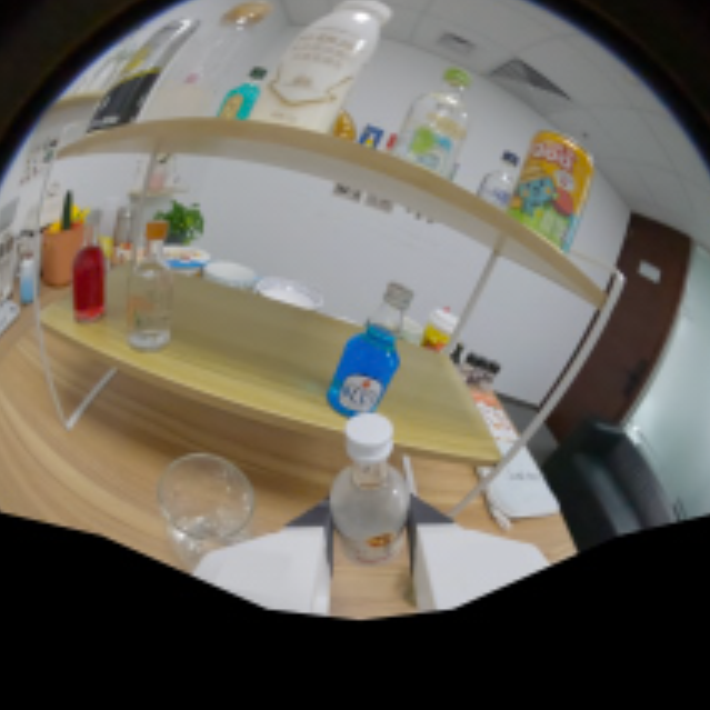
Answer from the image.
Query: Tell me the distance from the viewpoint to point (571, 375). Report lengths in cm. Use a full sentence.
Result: The camera is separated from point (571, 375) by 17.7 cm.
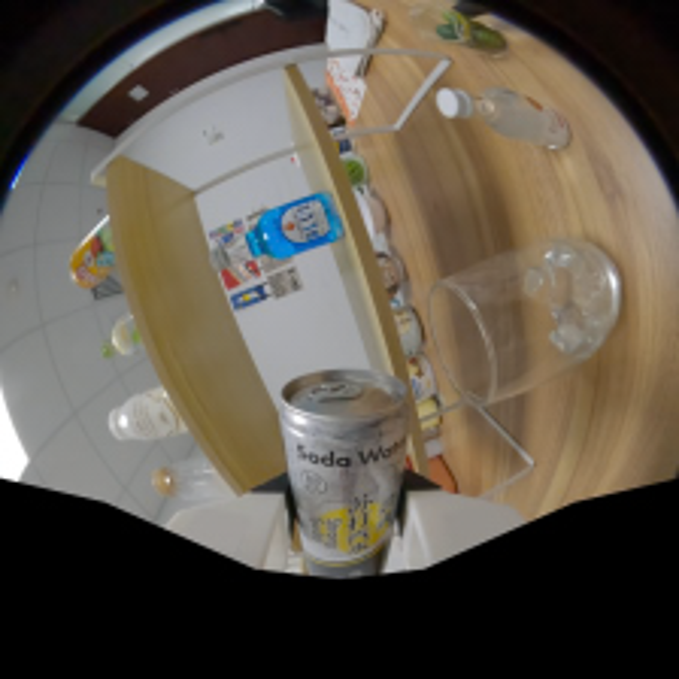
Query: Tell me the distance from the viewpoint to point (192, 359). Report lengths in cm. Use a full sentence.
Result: The camera is separated from point (192, 359) by 21.0 cm.
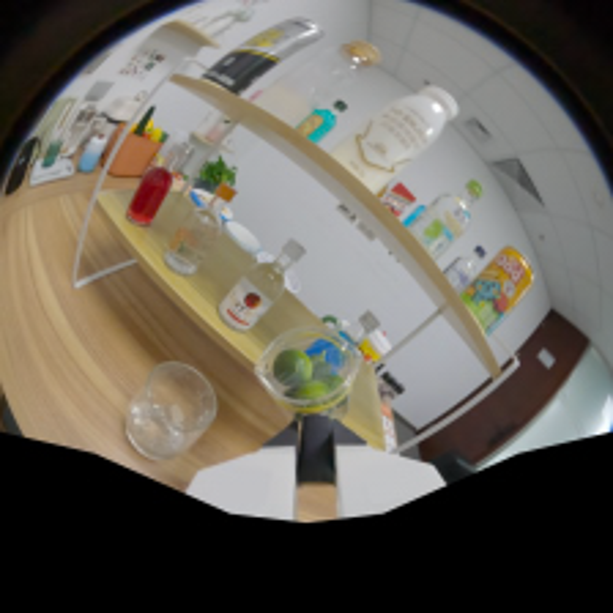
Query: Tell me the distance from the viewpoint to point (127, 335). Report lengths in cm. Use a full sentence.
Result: The camera is separated from point (127, 335) by 27.5 cm.
